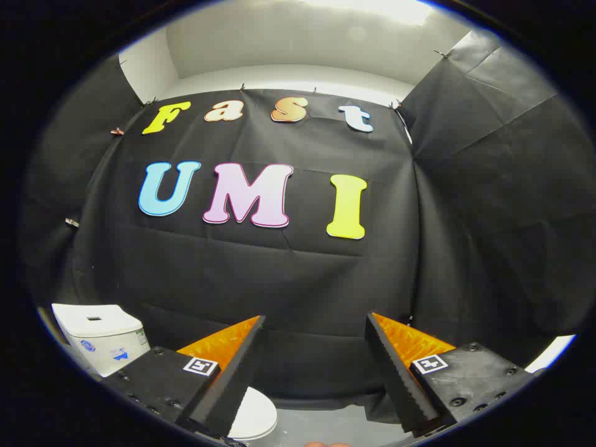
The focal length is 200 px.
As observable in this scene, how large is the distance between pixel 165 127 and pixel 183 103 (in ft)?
0.922

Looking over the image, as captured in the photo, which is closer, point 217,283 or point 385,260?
point 217,283

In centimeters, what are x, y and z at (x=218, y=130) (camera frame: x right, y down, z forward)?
(-42.5, -55.3, 89.6)

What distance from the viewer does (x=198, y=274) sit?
681 millimetres

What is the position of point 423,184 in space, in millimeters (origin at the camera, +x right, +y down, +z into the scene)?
(594, -222, 825)

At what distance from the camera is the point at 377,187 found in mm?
847

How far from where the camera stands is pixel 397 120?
1.008 metres

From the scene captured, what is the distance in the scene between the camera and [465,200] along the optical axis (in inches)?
22.23

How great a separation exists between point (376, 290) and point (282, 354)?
0.464m

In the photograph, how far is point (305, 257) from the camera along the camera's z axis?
0.728 m

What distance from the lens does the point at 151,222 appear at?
725 millimetres

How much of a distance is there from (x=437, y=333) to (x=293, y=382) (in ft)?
2.028

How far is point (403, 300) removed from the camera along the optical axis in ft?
2.338

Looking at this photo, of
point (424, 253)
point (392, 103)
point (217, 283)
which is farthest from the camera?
point (392, 103)

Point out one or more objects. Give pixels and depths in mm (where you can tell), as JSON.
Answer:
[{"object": "grey floor", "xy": [333, 429]}, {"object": "black cloth wall", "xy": [301, 279], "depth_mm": 703}, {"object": "white tank", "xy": [99, 335]}, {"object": "lid", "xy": [254, 416]}]

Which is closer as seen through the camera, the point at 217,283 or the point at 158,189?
the point at 217,283

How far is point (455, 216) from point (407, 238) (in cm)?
24.3

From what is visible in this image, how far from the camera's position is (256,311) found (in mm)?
655
